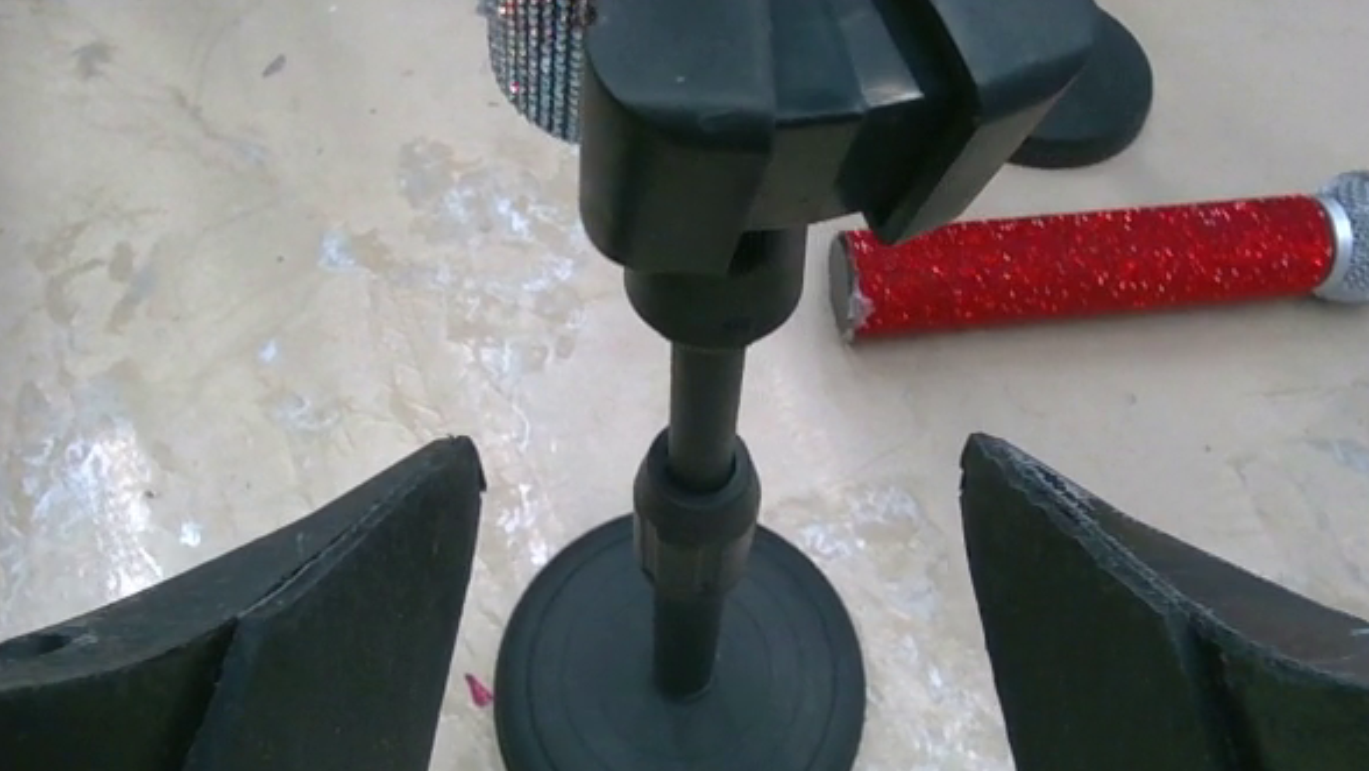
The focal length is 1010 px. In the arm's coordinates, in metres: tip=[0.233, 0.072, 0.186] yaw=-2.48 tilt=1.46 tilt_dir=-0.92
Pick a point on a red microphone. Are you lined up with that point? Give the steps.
Red microphone: at (1339, 243)
Where the gripper would land if it went straight down: (711, 516)
Error right in the picture ≈ 0.240 m
Error up in the picture ≈ 0.182 m
Picture right, in the arm's axes = (cos(yaw), sin(yaw)) = (cos(-2.48), sin(-2.48)) = (-0.789, -0.614)
Picture up, in the arm's axes = (-sin(yaw), cos(yaw)) = (0.614, -0.789)
Move = error right * picture right + error up * picture up = 0.240 * (-0.789, -0.614) + 0.182 * (0.614, -0.789) = (-0.078, -0.291) m
Target = tip + move = (0.233, 0.072) + (-0.078, -0.291) = (0.155, -0.219) m
Distance to move = sqrt((-0.078)^2 + (-0.291)^2) = 0.301 m
Lined up (within 0.02 m)? 0.301 >= 0.02, so no
